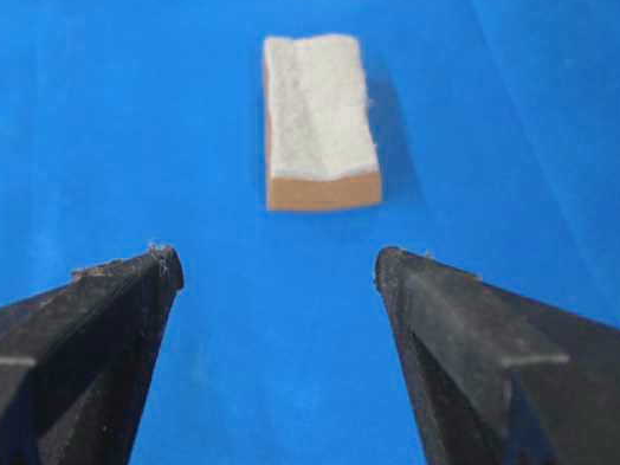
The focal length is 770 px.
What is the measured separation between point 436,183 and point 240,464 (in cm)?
17.8

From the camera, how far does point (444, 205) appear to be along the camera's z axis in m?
0.396

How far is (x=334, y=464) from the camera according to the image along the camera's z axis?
314 millimetres

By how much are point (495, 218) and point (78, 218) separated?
0.212m

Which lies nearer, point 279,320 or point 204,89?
point 279,320

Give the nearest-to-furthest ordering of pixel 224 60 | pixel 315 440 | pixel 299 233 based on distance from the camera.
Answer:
pixel 315 440
pixel 299 233
pixel 224 60

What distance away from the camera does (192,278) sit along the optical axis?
0.370m

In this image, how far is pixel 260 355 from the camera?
345 mm

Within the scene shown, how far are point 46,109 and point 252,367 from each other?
20.9 centimetres

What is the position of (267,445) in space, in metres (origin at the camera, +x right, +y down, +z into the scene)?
(-0.017, 0.088, 0.319)

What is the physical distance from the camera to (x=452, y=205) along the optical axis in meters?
0.396

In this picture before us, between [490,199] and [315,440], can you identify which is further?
[490,199]

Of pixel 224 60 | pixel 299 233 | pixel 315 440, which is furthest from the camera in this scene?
pixel 224 60

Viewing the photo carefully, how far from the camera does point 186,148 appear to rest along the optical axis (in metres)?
0.422

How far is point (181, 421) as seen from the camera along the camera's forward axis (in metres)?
0.326

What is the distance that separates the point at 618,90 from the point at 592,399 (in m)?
0.409

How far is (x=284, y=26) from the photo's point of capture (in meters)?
0.486

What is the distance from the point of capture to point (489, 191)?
1.318ft

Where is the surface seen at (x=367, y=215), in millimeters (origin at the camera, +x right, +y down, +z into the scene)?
(29, -8, 393)

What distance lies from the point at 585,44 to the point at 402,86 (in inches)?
4.65

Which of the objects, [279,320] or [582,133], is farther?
[582,133]

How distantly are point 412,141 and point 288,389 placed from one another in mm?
162

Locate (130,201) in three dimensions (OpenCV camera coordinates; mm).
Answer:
(-94, -16, 399)
